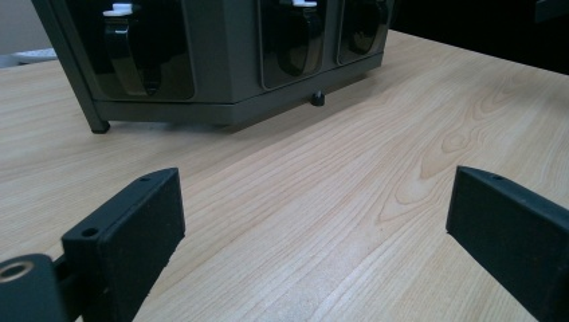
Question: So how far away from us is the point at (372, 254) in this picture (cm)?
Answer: Roughly 16.9 centimeters from the viewpoint.

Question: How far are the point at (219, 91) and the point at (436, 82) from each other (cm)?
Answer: My estimate is 31.0 centimeters.

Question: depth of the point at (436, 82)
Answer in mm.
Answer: Close to 398 millimeters.

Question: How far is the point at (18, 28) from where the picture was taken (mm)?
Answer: It's about 1228 millimeters away.

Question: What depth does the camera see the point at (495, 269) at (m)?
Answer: Maybe 0.081 meters.

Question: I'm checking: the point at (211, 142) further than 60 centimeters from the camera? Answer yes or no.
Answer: No

